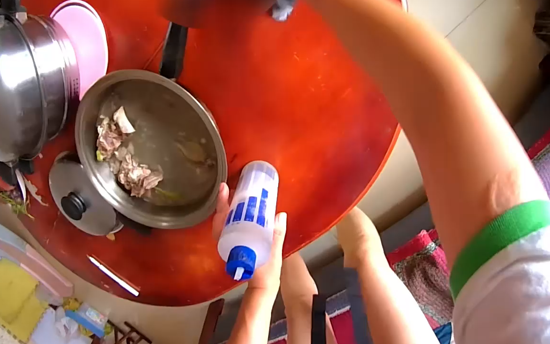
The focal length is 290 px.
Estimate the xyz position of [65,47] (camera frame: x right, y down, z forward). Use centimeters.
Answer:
(-34.8, -18.7, 35.5)

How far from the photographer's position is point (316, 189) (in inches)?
20.16

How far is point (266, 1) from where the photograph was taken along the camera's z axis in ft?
1.168

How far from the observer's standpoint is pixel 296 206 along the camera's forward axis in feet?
1.766

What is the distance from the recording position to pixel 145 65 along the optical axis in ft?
1.375

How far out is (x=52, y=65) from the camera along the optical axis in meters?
0.339

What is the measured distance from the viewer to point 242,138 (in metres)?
0.483

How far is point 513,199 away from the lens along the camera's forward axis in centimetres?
11.7

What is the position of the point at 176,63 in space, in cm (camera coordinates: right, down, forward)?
(-13.2, -14.1, 35.5)

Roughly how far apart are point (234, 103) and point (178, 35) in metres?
0.152

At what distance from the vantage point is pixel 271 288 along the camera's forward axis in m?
0.412

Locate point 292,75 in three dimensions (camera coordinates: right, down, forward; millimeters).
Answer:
(26, -139, 409)

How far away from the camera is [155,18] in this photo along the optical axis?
1.262 ft
